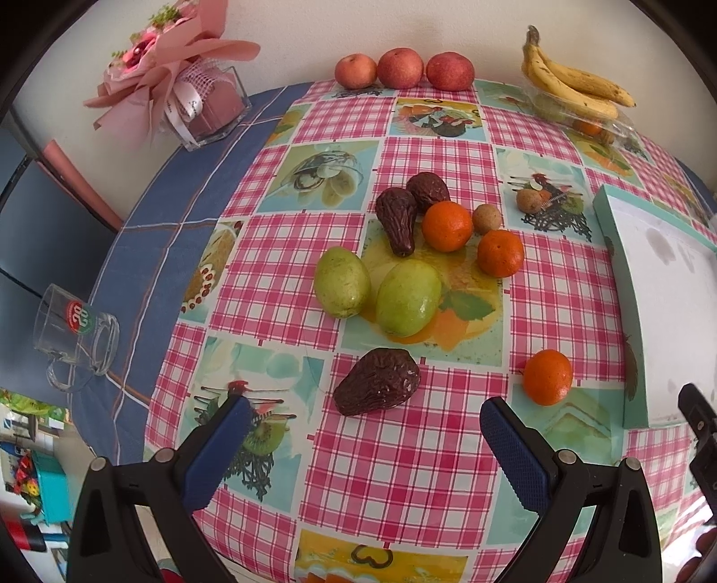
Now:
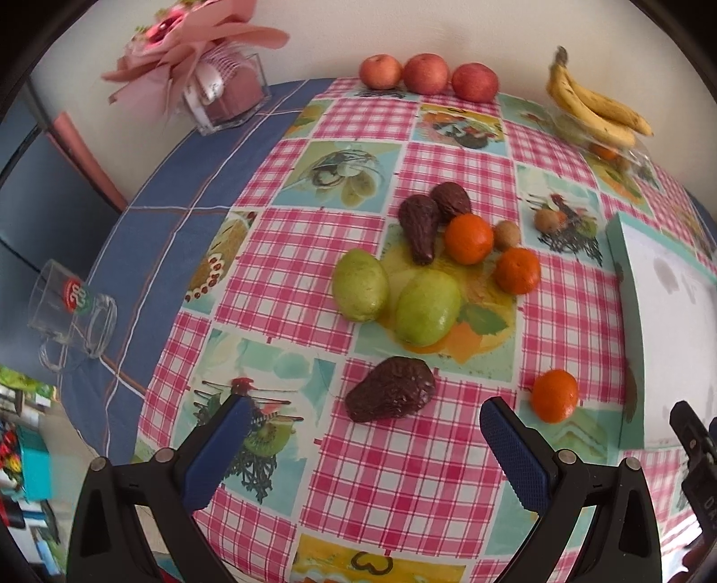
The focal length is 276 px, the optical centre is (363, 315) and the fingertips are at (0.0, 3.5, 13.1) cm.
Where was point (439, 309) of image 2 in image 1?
[417, 297]
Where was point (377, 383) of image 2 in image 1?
[361, 376]
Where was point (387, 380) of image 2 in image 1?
[370, 372]
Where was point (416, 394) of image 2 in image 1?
[399, 384]
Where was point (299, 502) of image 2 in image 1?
[297, 498]
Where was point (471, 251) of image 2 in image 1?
[448, 238]
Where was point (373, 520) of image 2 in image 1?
[369, 513]
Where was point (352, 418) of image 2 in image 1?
[342, 412]
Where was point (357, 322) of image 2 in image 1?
[342, 318]
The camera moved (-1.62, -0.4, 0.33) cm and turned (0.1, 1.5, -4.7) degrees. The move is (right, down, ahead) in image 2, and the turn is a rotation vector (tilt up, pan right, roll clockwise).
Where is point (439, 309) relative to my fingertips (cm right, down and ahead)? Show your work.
Match in image 1: (417, 297)
Lens distortion: small
Without the rotation = (417, 297) rotated by (-0.1, -1.5, 4.7) degrees = (411, 302)
Parallax in x = 411 - 439 = -28 px
Pixels from centre = 411 - 363 = 48 px
Depth = (focal length · move right - pixels from centre · move ahead) / parallax = (276 · (-1.62) - 48 · 0.33) / (-28) = (-447.12 - 15.84) / (-28) = -462.96 / (-28) = 16.5 cm
Right of the camera ≈ 4.7 cm
Down from the camera ≈ -0.4 cm
Offset = (right, down, depth) - fingertips = (4.7, -0.4, 16.5) - (0.0, 3.5, 13.1) = (4.7, -3.9, 3.4) cm
If I closed now, would that point be between the fingertips? no
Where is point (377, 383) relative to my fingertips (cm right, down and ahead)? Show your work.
Match in image 1: (361, 376)
Lens distortion: small
Without the rotation = (361, 376) rotated by (-0.1, -1.5, 4.7) degrees = (349, 376)
Parallax in x = 349 - 377 = -28 px
Pixels from centre = 349 - 363 = -14 px
Depth = (focal length · move right - pixels from centre · move ahead) / parallax = (276 · (-1.62) - (-14) · 0.33) / (-28) = (-447.12 - (-4.62)) / (-28) = -442.5 / (-28) = 15.8 cm
Right of the camera = (x - centre x) · depth / focal length = (377 - 363) · 15.8 / 276 = 0.8 cm
Down from the camera = (y - centre y) · depth / focal length = (383 - 315) · 15.8 / 276 = 3.9 cm
Offset = (right, down, depth) - fingertips = (0.8, 3.9, 15.8) - (0.0, 3.5, 13.1) = (0.8, 0.4, 2.7) cm
If I closed now, would that point be between the fingertips? no
